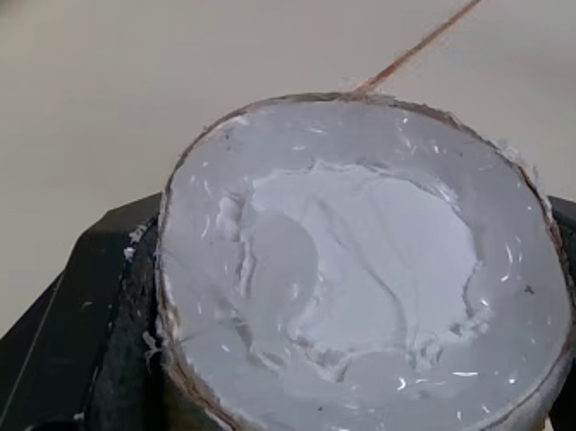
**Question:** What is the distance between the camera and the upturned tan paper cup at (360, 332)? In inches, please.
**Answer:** Maybe 3 inches.

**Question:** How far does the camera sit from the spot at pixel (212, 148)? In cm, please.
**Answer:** 9 centimeters, roughly.

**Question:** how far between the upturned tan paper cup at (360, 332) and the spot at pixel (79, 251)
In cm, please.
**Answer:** About 3 centimeters, straight-line.

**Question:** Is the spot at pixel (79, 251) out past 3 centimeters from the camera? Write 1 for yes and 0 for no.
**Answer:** 1

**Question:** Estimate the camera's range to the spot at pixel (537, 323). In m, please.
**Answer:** Approximately 0.07 meters.

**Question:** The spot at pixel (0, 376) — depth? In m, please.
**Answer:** I'd say 0.06 meters.

